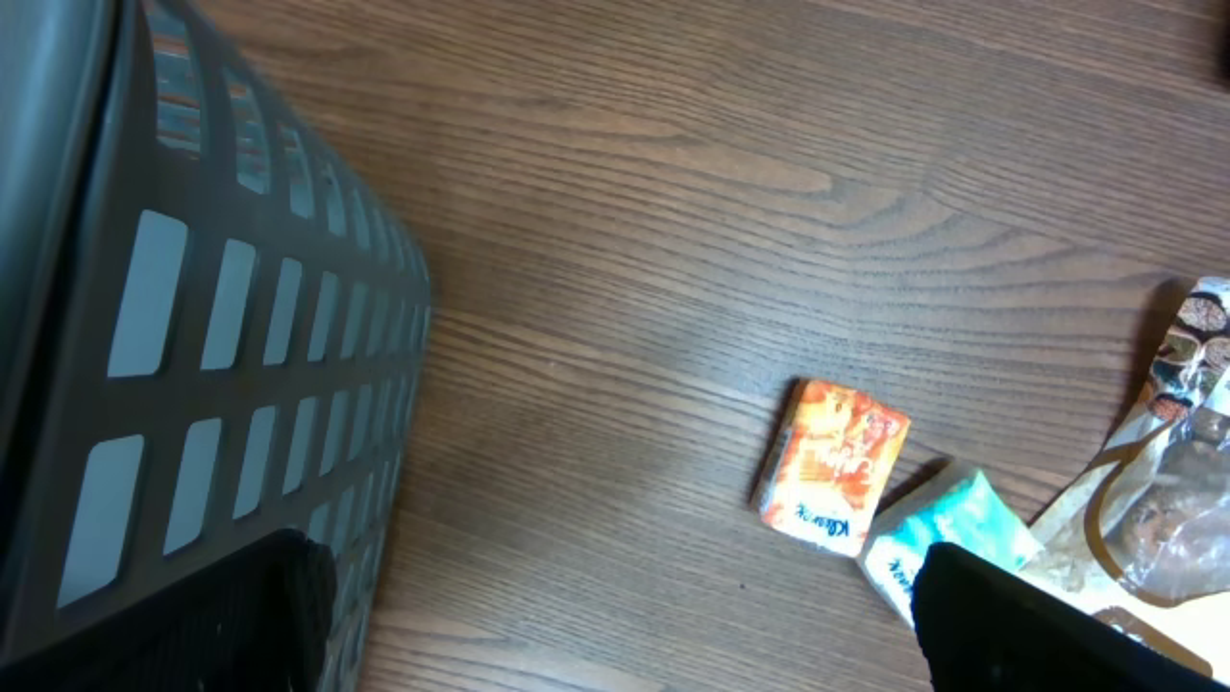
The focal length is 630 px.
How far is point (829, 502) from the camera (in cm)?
30.4
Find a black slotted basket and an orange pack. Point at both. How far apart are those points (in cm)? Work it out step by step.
Black slotted basket: pixel (173, 329), depth ≈ 11.0 cm
Orange pack: pixel (833, 464), depth ≈ 30.4 cm
Offset across the image ≈ 19.3 cm
Depth offset = 30.4 - 11.0 = 19.4 cm
Total distance = √(offset across the image² + depth offset²) = √(19.3² + 19.4²) = 27.4 cm
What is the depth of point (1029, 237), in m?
0.33
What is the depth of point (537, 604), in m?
0.34
